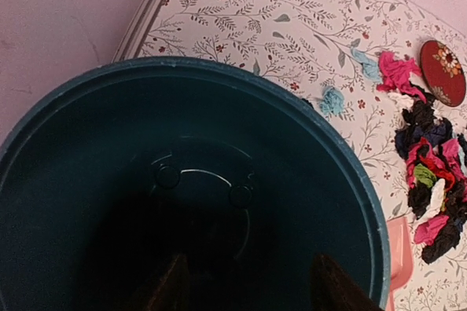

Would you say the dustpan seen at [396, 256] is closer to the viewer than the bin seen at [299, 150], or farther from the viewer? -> farther
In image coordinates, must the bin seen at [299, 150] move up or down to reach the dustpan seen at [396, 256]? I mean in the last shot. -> down
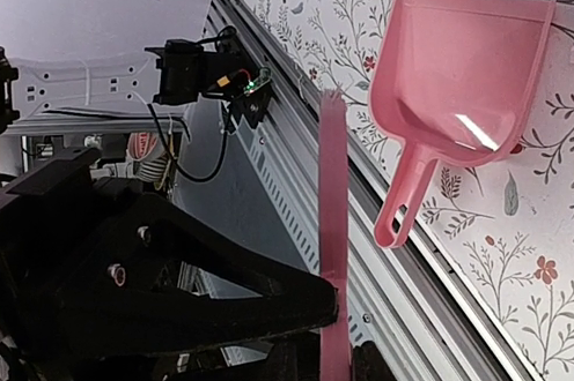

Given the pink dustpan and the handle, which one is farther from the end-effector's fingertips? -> the pink dustpan
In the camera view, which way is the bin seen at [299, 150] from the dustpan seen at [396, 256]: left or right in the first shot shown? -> left
